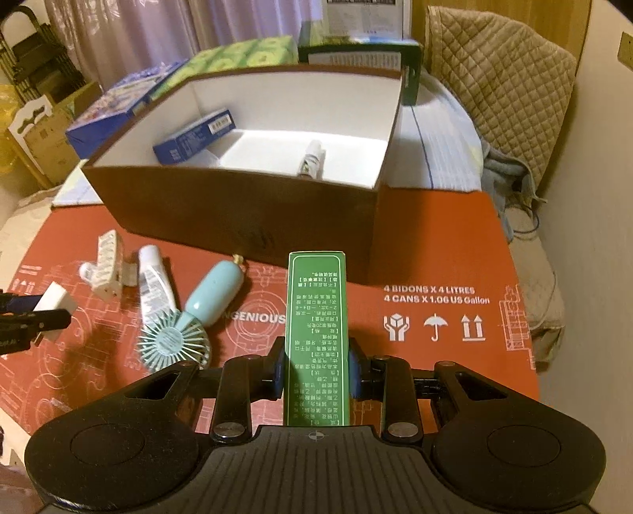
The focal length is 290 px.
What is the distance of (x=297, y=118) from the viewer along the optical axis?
0.397 m

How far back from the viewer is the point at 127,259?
32.1cm

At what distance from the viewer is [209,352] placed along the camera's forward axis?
9.21 inches

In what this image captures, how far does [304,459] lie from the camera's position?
0.049 metres

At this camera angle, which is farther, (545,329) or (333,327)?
(545,329)

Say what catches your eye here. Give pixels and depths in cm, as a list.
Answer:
- blue carton (194, 138): 35.4 cm
- brown box (237, 206): 22.7 cm
- green carton (317, 336): 12.2 cm
- small tube (313, 160): 34.3 cm

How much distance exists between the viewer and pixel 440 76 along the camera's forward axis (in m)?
0.509

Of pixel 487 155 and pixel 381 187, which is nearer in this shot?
pixel 381 187

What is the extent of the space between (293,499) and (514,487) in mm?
40

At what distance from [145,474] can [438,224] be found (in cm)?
32.9

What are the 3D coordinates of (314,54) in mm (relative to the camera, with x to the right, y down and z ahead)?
(-4, -342, 372)

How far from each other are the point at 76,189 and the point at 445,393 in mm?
649

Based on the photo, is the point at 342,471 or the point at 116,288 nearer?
the point at 342,471

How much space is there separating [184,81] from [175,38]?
1281 mm

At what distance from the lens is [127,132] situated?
30.0 cm

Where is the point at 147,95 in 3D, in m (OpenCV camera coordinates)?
(-0.334, -0.352, 0.437)

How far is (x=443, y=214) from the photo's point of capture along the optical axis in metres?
0.314

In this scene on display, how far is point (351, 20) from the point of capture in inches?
13.49
